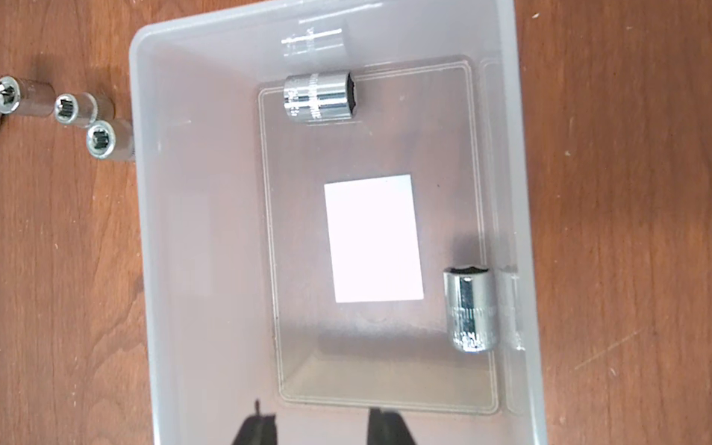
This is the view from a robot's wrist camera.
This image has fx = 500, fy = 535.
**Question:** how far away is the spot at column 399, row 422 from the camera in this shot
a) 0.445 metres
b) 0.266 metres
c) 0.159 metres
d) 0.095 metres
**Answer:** d

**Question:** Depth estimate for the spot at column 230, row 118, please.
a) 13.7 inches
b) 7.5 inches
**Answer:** b

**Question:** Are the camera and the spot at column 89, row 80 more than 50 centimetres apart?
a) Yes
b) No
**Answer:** b

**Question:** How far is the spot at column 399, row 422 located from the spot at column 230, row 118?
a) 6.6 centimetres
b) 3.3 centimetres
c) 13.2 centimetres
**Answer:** c

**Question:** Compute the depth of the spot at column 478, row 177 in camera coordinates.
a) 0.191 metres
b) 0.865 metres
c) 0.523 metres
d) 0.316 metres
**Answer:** a

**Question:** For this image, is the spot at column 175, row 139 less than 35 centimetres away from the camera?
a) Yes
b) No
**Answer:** a

